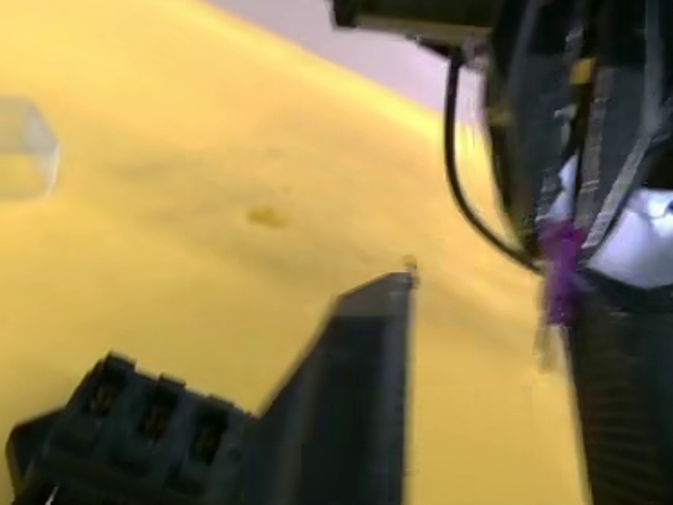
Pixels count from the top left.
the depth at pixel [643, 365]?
Depth: 0.068 meters.
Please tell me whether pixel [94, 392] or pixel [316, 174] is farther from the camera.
That's pixel [316, 174].
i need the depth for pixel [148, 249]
0.288 meters, roughly.
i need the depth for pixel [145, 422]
Roughly 0.193 meters.
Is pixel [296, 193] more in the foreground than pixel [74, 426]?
no
